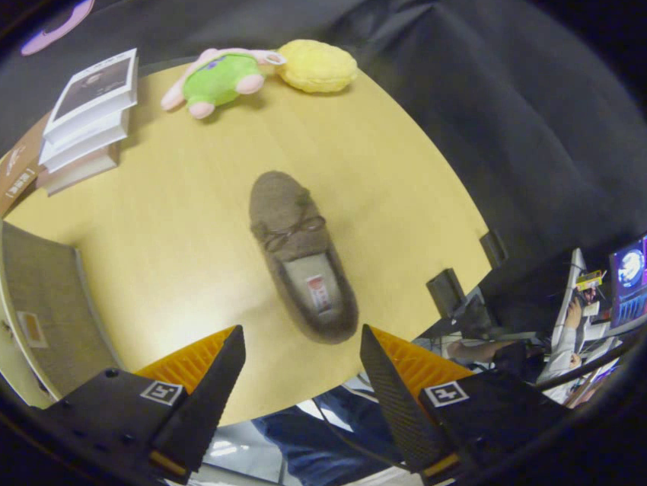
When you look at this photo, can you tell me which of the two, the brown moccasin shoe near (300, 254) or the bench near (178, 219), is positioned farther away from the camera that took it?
bench

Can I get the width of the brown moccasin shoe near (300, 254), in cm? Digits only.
7.4

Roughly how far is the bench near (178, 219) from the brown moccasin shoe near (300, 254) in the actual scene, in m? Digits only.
0.186

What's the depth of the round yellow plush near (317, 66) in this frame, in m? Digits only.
0.356

